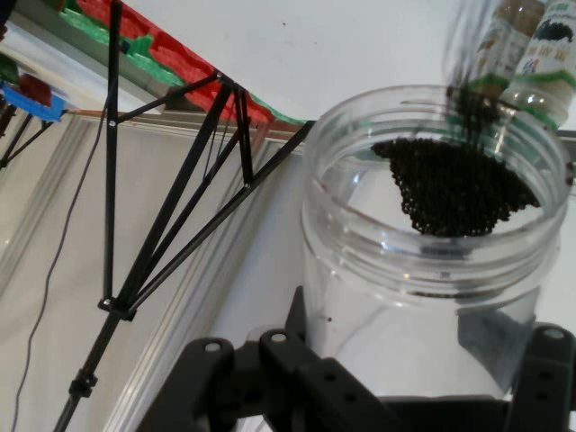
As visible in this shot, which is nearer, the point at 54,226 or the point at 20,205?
the point at 54,226

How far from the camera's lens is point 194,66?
39.72 inches

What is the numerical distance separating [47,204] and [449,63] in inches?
97.80

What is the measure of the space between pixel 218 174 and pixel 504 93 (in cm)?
102.7

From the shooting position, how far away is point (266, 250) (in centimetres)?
109.7

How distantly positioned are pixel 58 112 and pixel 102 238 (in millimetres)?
494

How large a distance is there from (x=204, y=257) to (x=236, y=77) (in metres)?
0.48

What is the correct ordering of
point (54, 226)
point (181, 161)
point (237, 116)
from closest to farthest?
point (237, 116) < point (181, 161) < point (54, 226)

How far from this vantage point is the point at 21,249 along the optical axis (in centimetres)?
258.6

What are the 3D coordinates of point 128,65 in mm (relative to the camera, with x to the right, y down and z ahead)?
(-358, -339, 1230)

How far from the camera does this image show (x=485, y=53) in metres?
0.35

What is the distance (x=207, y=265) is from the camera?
3.778 ft

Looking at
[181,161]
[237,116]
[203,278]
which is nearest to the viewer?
[237,116]

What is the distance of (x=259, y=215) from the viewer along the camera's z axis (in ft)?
3.82

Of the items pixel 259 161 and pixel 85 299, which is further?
pixel 85 299

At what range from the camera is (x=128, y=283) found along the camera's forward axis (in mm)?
906

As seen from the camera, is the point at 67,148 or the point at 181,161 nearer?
the point at 181,161

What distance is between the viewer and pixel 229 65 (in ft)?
2.44

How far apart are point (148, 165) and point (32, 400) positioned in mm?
876

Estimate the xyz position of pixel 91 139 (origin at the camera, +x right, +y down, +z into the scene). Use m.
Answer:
(-0.910, -0.358, 2.536)

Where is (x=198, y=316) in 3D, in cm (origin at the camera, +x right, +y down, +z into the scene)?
(-18.8, 21.1, 114.4)

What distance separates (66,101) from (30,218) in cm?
95.0

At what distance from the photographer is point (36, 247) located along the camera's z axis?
245.3cm
